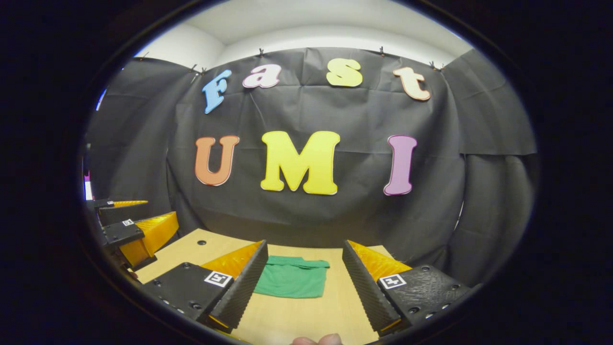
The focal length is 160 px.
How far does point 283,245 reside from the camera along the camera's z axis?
72.6 cm

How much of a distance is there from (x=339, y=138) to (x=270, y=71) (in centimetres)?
65.6

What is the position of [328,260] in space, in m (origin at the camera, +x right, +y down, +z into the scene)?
(0.098, 0.446, 0.613)

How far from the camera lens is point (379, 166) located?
0.627 meters

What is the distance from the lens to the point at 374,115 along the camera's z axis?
0.658m

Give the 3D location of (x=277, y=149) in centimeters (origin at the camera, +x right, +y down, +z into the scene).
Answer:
(-13.7, -13.8, 67.6)

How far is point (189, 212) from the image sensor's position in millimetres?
732

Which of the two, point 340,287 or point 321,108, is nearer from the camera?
point 340,287

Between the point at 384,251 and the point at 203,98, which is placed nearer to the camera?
the point at 384,251

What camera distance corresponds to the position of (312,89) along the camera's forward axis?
693 millimetres

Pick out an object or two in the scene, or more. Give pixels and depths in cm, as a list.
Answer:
- shirt [291,281]: 44.0 cm

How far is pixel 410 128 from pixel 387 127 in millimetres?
141

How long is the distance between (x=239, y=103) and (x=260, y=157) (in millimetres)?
403

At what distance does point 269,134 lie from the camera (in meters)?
0.682

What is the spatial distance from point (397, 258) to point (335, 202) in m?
0.558

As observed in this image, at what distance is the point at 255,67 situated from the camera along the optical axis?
2.363 ft

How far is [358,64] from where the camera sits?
675mm

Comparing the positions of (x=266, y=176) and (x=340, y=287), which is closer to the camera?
(x=340, y=287)
